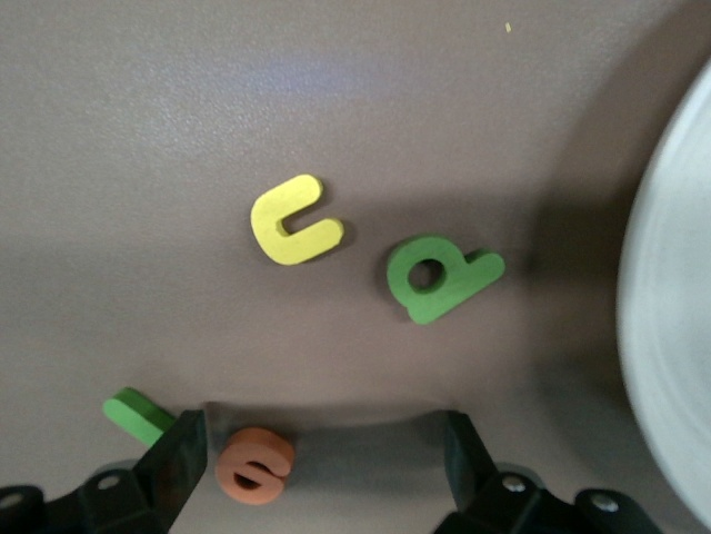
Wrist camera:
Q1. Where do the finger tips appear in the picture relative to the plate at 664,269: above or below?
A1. below

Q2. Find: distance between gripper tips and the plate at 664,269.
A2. 12.2 cm

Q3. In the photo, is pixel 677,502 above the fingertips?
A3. no

